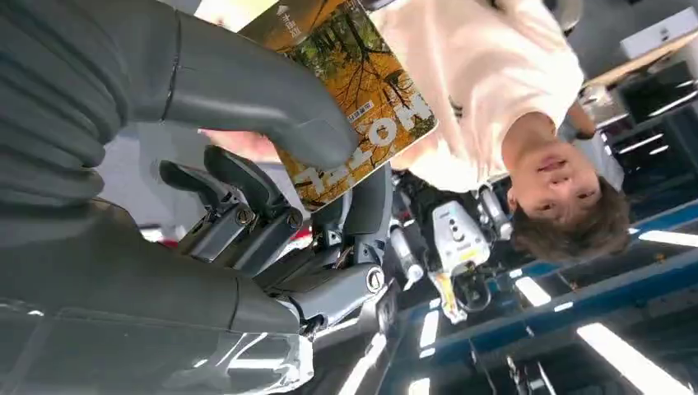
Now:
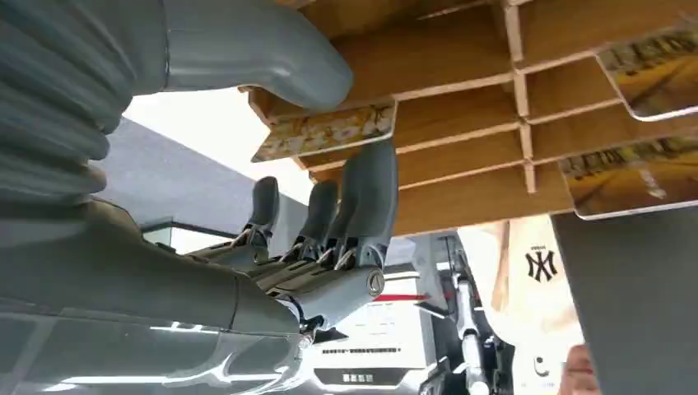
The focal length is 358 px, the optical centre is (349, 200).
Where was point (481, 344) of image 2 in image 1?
[407, 234]
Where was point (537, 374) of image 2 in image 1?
[455, 240]
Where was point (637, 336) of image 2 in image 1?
out of view
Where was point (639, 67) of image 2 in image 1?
out of view
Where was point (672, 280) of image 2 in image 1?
out of view
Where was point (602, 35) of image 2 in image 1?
out of view
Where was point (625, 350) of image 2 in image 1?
out of view
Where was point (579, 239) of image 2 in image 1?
out of view
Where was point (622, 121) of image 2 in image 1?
out of view
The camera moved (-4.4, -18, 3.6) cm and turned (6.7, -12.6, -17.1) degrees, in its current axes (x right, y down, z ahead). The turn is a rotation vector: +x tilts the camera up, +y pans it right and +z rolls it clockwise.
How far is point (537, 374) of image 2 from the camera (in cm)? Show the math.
Match in image 1: (455, 240)
Lens distortion: small
Corrected for the turn = (455, 240) rotated by (-6.7, 12.6, 17.1) degrees = (525, 334)
Shift in y = 334 - 374 = -40 px
Pixels from centre = 334 - 200 = 134 px
Depth = (focal length * move down - pixels from centre * move ahead) / shift = (358 * (-18) - 134 * 3.6) / (-40) = (-6444 - 482.4) / (-40) = -6926.4 / (-40) = 173.2 cm
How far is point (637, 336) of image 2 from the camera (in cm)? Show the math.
Match in image 1: out of view, so can't triangulate
Depth by eye ≈ 17.5 cm
